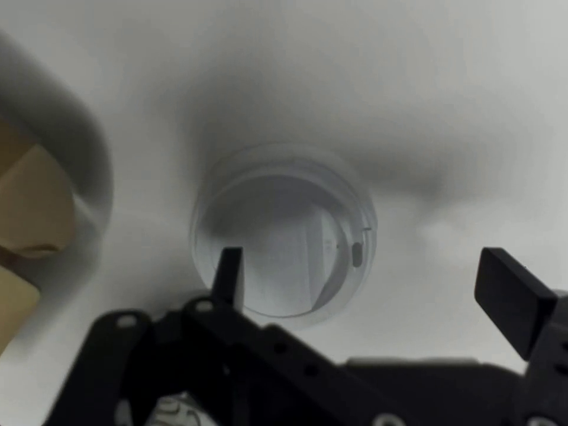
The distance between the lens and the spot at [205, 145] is 7.4 inches.
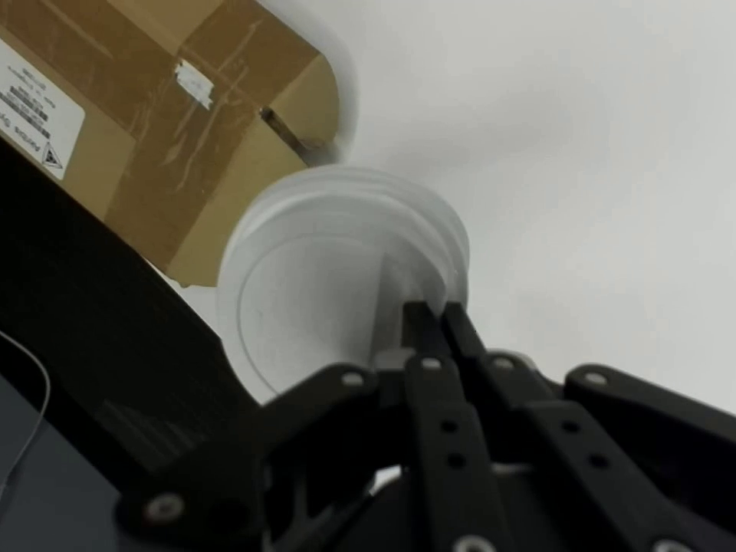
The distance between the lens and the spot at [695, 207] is 11.3 inches.
